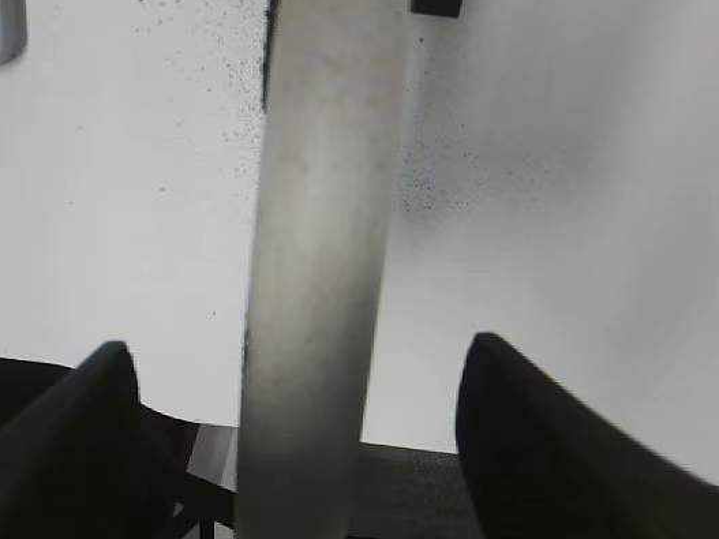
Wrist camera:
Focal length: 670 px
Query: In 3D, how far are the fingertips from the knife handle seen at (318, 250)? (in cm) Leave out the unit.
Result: 4.3
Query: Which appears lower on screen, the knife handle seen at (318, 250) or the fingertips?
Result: the fingertips
